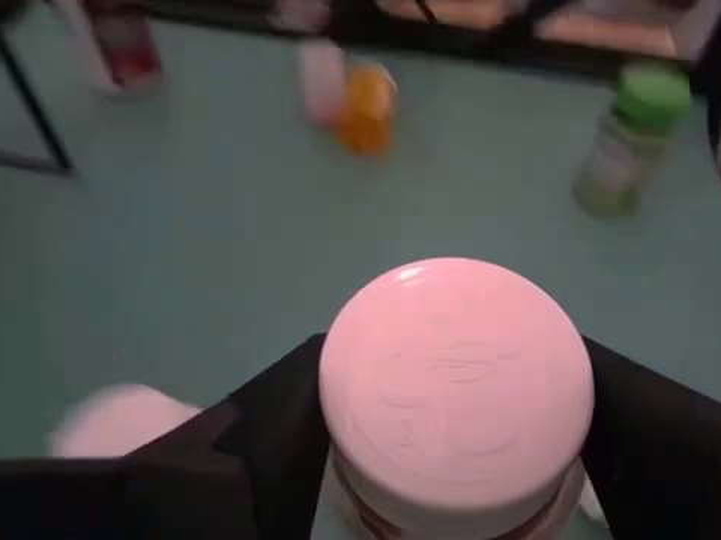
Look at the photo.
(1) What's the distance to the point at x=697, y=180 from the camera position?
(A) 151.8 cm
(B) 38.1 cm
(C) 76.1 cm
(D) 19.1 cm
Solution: B
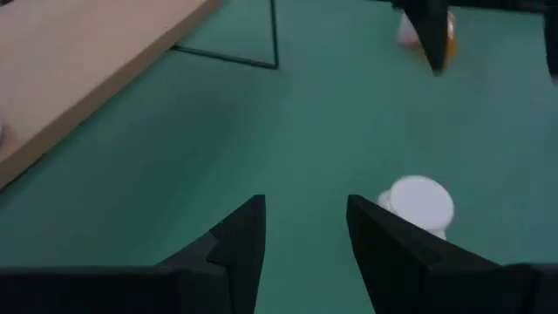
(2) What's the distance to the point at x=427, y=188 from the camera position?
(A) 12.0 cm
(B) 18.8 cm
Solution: B
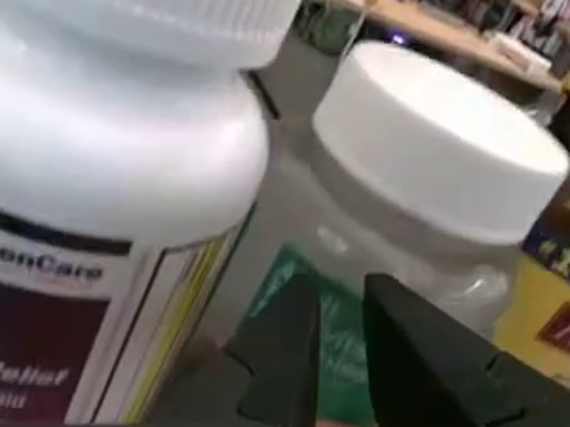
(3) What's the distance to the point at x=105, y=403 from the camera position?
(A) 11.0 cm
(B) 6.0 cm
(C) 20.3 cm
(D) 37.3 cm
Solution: A
